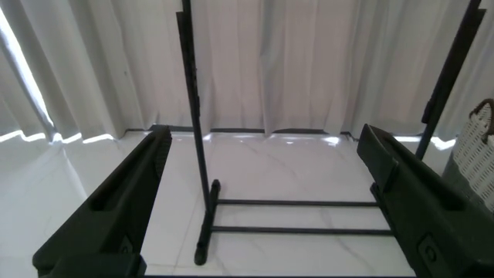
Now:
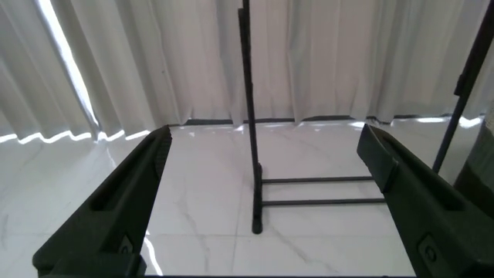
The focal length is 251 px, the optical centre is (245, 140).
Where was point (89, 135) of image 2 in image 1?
[42, 136]
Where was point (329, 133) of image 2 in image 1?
[300, 149]
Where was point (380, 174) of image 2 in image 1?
on the gripper
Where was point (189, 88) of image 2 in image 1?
[154, 91]
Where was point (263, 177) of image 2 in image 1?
[219, 197]
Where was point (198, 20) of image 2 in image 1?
[163, 19]
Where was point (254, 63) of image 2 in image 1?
[224, 69]
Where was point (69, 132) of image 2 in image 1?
[20, 132]
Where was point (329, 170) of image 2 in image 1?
[292, 191]
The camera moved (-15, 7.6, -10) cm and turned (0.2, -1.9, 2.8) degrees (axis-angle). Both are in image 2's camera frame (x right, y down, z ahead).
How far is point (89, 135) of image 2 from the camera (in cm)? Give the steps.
Match in image 1: (42, 136)
Lens distortion: small
Without the rotation = (42, 136) rotated by (-0.2, 1.9, -2.8) degrees = (55, 146)
Shift in x = 55 - 89 = -34 px
Pixels from centre = 55 - 245 = -190 px
Depth = (focal length * move right - pixels from centre * move ahead) / shift = (251 * (-15) - (-190) * (-10)) / (-34) = (-3765 - 1900) / (-34) = -5665 / (-34) = 166.6 cm
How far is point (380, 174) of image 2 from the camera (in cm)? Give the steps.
Match in image 1: it moves with the camera, so can't triangulate
Depth ≈ 18.7 cm
